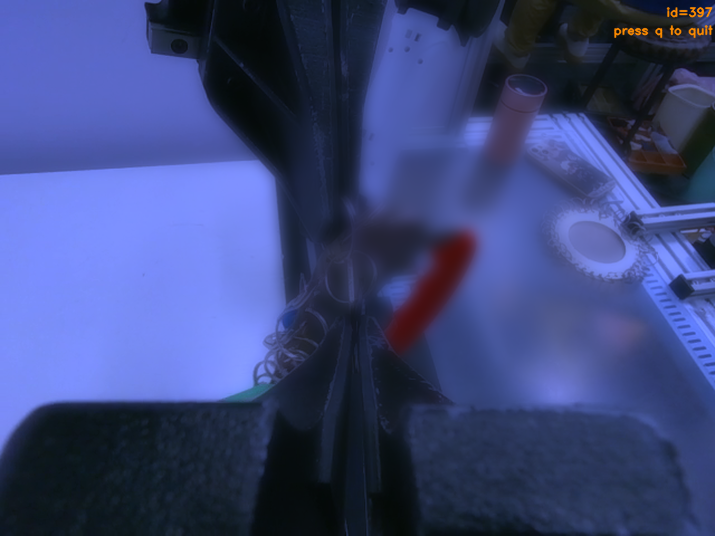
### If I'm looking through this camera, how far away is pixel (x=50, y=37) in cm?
57.7 centimeters

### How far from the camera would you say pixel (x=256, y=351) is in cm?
51.8 centimeters

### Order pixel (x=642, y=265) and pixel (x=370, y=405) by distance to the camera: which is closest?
Pixel (x=370, y=405)

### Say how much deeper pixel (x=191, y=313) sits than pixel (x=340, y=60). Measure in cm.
40.5 centimeters

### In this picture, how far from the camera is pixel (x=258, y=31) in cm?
15.6 centimeters

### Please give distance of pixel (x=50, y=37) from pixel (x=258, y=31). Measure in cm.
60.8 centimeters

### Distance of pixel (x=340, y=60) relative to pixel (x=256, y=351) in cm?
42.9 centimeters

